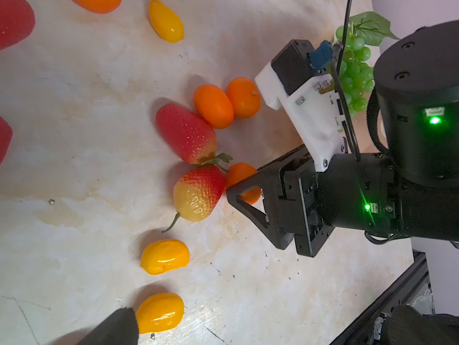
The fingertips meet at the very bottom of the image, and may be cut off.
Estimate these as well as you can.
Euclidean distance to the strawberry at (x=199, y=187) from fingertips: 5.9 inches
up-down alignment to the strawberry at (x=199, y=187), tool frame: down 1.1 inches
